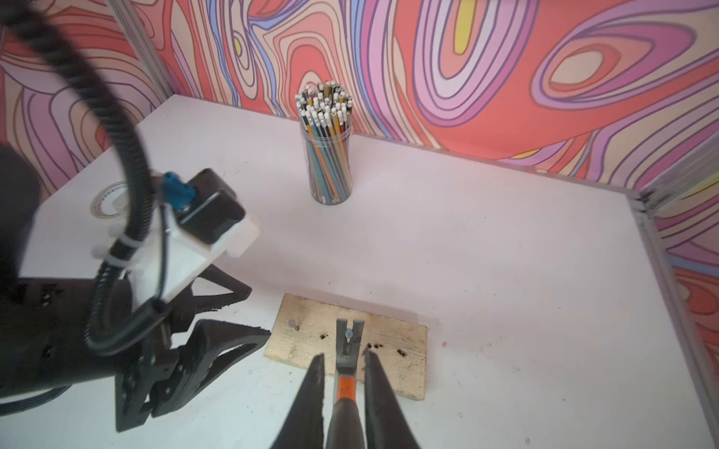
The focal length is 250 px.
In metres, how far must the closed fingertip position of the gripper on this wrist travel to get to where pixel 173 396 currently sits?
0.15

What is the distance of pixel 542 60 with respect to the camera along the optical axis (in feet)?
1.40

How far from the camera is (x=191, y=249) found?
15.6 centimetres

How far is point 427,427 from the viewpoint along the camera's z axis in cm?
30.8

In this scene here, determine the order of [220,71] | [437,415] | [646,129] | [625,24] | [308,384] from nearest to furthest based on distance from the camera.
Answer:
[308,384], [437,415], [625,24], [646,129], [220,71]

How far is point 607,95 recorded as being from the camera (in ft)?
1.43

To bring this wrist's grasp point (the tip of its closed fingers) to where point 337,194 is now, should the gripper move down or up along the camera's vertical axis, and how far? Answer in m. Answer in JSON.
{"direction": "up", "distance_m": 0.104}

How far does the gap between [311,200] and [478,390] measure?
1.270 feet

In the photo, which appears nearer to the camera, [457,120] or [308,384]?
[308,384]

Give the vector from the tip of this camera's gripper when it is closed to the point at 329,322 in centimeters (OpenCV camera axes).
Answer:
(-2.5, 7.3, 24.3)

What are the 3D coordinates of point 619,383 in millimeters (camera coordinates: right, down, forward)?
(359, 195, 331)

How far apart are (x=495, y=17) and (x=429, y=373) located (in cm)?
52.3

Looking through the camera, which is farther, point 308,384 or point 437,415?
point 437,415

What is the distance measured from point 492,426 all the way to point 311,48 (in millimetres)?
671

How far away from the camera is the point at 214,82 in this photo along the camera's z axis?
0.67 m

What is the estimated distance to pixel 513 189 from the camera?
512 mm

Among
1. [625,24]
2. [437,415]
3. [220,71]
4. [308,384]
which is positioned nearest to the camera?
[308,384]

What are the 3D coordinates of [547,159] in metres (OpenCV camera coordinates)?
(0.433, -0.131, 0.543)

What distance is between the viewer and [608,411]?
0.32 metres

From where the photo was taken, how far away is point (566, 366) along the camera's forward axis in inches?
13.43

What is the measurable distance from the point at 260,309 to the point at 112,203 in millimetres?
341

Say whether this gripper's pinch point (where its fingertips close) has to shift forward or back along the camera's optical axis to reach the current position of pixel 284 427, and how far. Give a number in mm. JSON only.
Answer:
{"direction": "back", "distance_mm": 38}

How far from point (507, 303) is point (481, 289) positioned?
40 millimetres

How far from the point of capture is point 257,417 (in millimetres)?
315

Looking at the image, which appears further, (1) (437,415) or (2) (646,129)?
(2) (646,129)

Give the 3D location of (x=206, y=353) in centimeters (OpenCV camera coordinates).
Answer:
(-9.6, 8.2, 17.1)

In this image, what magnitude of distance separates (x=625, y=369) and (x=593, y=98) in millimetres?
408
